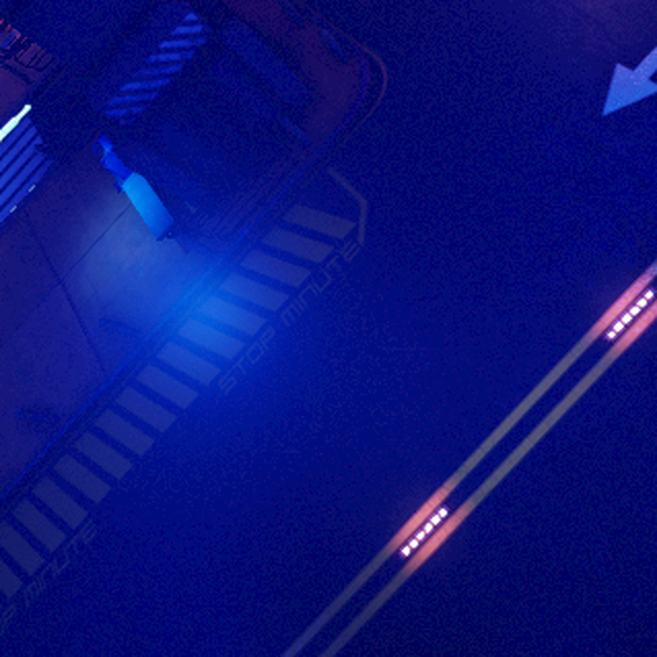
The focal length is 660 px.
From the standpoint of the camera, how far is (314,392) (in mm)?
13796

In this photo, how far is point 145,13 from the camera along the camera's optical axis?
43.6 ft

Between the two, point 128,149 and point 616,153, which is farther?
point 128,149

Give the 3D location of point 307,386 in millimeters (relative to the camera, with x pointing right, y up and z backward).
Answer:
(-336, -1088, -13915)

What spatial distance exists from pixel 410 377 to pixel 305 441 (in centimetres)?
253

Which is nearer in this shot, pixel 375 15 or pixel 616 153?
pixel 616 153

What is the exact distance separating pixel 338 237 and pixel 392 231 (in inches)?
52.4

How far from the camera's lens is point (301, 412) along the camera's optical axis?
45.4 feet

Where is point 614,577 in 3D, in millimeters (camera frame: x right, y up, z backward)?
(4339, -3673, -10007)

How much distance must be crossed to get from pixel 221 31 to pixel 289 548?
1073 centimetres

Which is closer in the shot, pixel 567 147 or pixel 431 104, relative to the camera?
pixel 567 147

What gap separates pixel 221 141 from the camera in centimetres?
1536

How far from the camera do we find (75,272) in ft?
61.6

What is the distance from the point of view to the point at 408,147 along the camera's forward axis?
46.4 feet

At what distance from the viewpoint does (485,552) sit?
11.2 meters

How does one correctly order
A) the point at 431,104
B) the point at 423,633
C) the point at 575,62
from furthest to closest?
the point at 431,104 > the point at 575,62 > the point at 423,633

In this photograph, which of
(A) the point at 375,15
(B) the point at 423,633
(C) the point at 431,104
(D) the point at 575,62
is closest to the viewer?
(B) the point at 423,633

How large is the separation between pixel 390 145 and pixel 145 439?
8.65 m

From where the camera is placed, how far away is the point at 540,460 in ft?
36.1

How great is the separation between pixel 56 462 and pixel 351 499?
8.23m

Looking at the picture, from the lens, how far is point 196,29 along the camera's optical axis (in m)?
13.8

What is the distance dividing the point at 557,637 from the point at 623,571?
1.41m

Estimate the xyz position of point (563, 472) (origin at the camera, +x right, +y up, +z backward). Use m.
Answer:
(3.87, -2.29, -10.76)
